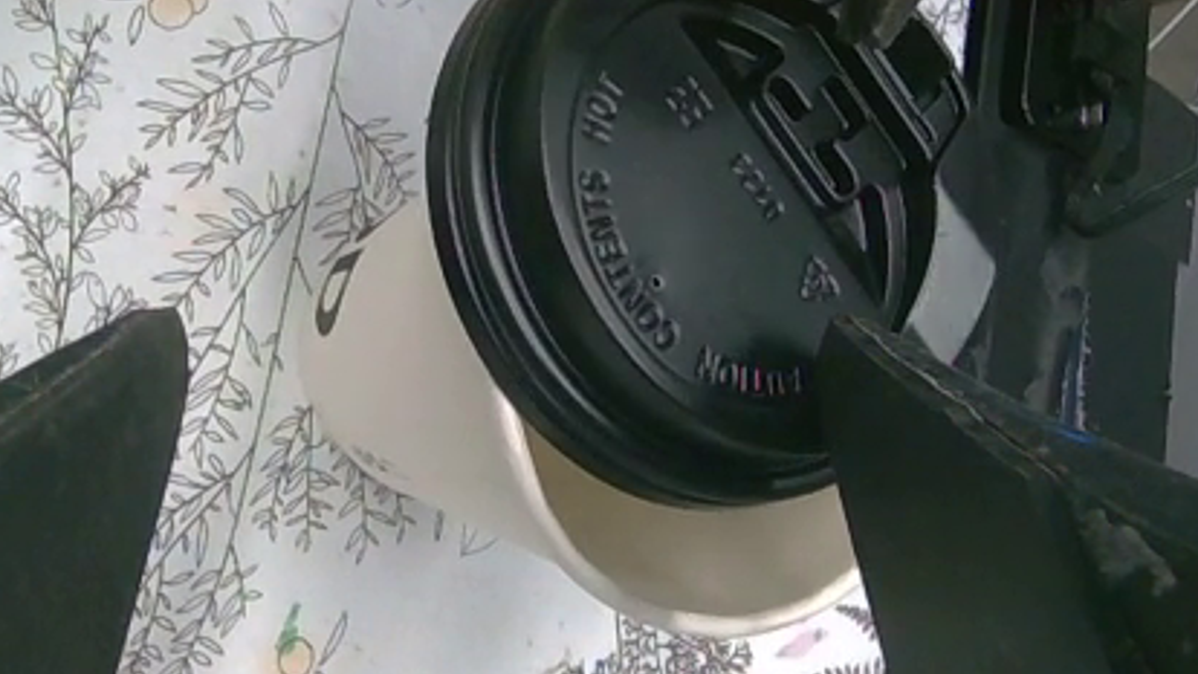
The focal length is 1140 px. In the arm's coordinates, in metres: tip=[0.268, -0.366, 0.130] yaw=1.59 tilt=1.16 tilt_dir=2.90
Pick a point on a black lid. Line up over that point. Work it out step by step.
Black lid: pixel (681, 177)
Going straight down, the gripper lands at: (502, 341)
Error right in the picture ~ 0.018 m
Error up in the picture ~ 0.022 m
Picture right, in the arm's axes = (cos(yaw), sin(yaw)) = (cos(1.59), sin(1.59)) = (-0.019, 1.000)
Picture up, in the arm's axes = (-sin(yaw), cos(yaw)) = (-1.000, -0.019)
Move = error right * picture right + error up * picture up = 0.018 * (-0.019, 1.000) + 0.022 * (-1.000, -0.019) = (-0.022, 0.018) m
Goal = tip + move = (0.268, -0.366) + (-0.022, 0.018) = (0.246, -0.348) m
Distance to move = sqrt((-0.022)**2 + 0.018**2) = 0.028 m
Already lined up (within 0.02 m)? 0.028 >= 0.02, so no
